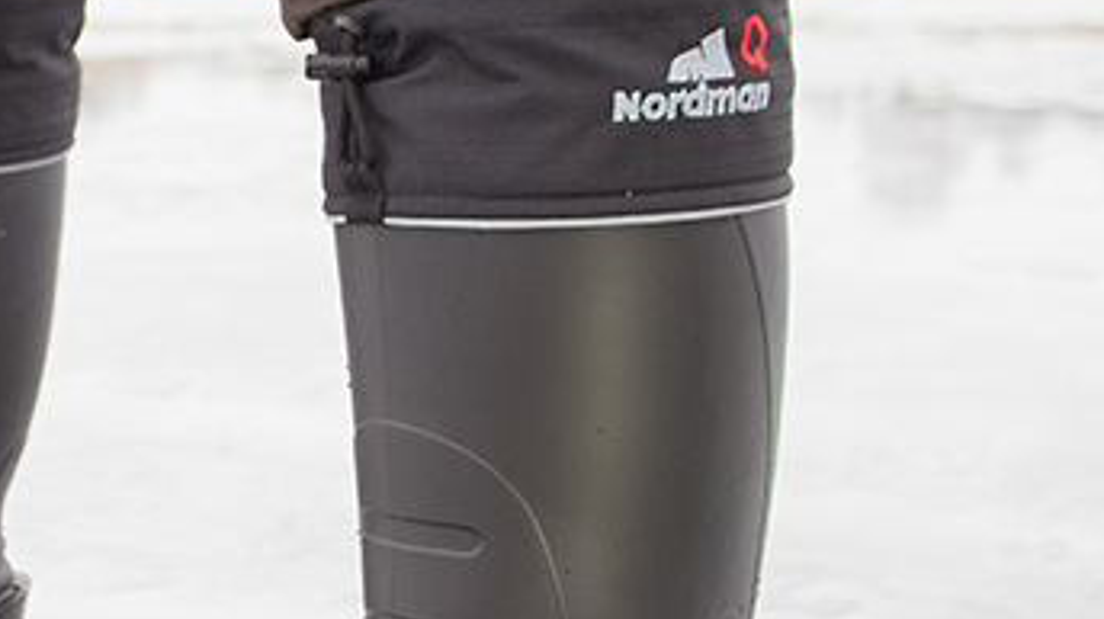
Query: please estimate depth for the black fabric cuff seen at (563, 91)
Result: 76.5 cm
